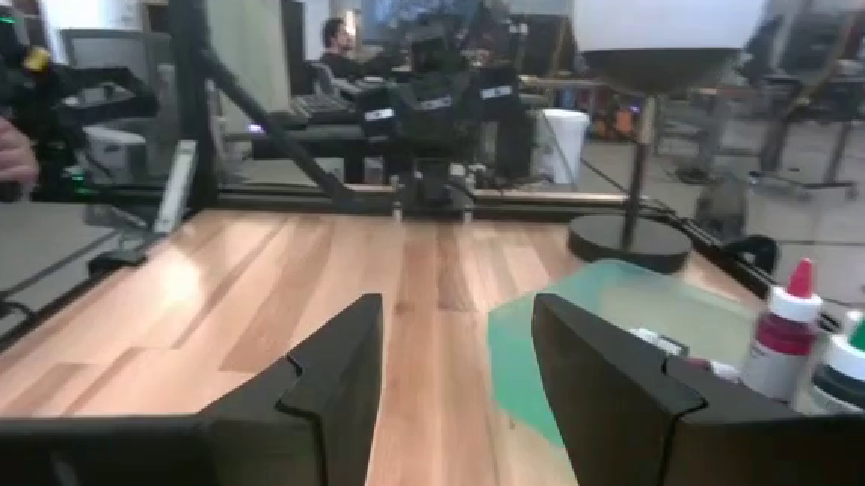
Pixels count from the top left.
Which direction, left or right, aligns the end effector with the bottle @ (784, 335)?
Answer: The bottle @ (784, 335)? right.
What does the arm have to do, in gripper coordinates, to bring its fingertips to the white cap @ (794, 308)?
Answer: Move 244 mm to the right, 108 mm down and 188 mm forward.
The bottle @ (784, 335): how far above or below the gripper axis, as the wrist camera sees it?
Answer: Estimate: 128 mm down.
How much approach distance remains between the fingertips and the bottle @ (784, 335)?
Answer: I'd say 186 mm.
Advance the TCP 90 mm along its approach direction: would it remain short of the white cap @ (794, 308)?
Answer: yes
